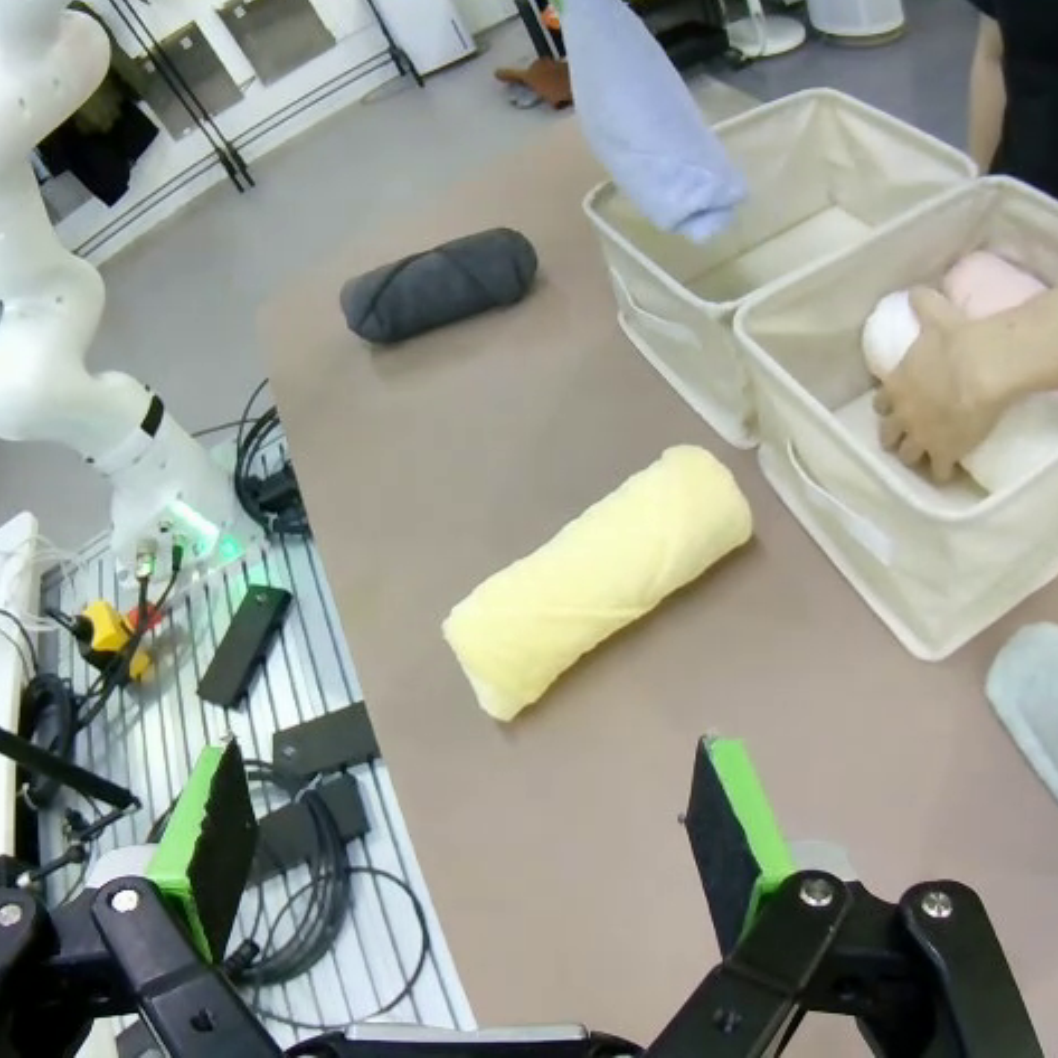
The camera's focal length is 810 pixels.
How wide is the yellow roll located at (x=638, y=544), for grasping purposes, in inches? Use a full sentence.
The physical width of the yellow roll located at (x=638, y=544) comes out to 3.0 inches.

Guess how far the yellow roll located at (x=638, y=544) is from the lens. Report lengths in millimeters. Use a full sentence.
From the viewpoint of this photo, the yellow roll located at (x=638, y=544) is 515 millimeters away.

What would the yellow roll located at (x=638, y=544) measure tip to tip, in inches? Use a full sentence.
In the real world, the longest dimension of the yellow roll located at (x=638, y=544) is about 8.6 inches.

